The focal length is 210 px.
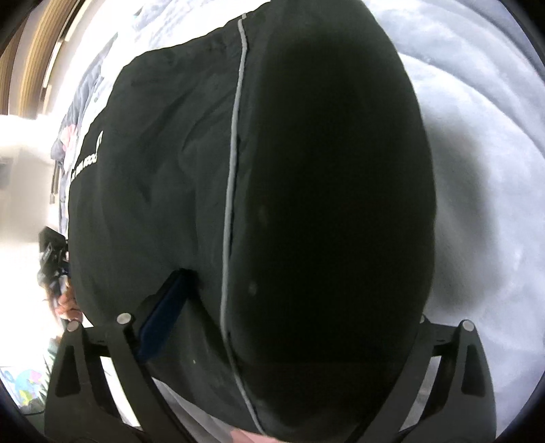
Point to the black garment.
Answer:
(272, 204)

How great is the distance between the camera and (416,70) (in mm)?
94

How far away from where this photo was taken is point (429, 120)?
0.318 ft

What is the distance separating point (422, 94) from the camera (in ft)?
0.314
